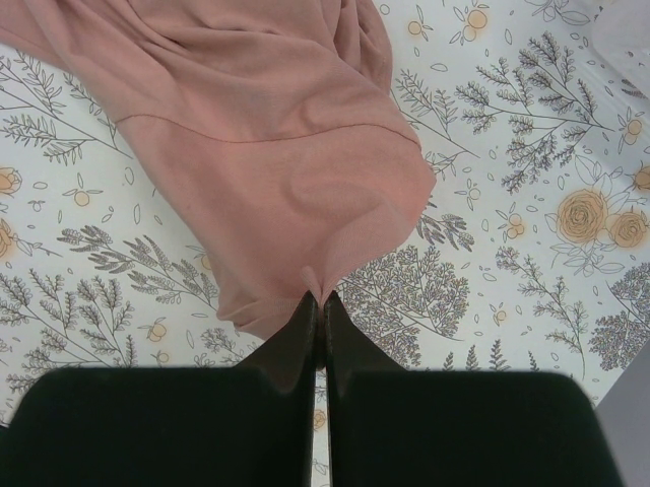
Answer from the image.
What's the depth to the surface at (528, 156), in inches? Around 10.9 in
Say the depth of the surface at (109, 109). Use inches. Around 8.7 in
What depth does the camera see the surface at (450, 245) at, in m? Around 0.283 m
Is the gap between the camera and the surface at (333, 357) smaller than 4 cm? No
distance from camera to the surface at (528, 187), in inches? Around 11.1 in
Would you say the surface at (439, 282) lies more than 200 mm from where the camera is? Yes
